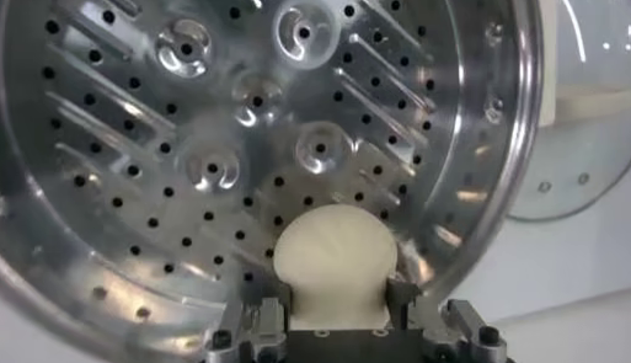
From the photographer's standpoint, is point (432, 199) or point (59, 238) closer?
point (59, 238)

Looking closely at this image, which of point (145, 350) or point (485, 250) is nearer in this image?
point (145, 350)

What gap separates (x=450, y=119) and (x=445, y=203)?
6.0 cm

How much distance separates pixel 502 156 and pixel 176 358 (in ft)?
0.71

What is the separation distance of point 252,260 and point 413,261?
0.11m

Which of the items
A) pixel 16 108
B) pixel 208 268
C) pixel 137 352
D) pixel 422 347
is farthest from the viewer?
pixel 208 268

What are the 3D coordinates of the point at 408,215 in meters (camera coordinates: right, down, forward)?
(0.068, 0.025, 0.293)

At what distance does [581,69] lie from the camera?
46.8cm

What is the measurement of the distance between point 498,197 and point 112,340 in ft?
0.74

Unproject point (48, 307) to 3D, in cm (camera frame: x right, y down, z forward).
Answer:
(-12.7, 6.0, 19.1)

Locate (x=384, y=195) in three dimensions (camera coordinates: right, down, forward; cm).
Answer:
(4.9, 1.0, 28.7)

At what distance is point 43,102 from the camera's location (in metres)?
0.23

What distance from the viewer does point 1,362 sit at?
0.40 m

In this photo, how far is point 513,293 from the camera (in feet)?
1.71

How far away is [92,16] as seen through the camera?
0.759ft

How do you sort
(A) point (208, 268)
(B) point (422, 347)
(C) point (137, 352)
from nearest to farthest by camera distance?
(B) point (422, 347) → (C) point (137, 352) → (A) point (208, 268)

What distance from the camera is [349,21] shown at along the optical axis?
259 millimetres

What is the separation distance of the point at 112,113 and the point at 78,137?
0.03 m

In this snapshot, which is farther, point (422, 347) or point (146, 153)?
point (146, 153)

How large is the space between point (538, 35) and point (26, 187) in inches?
11.70

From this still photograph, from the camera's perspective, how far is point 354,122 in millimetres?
273

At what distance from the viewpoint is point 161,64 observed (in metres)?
0.24

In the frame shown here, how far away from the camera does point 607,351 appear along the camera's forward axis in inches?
17.71
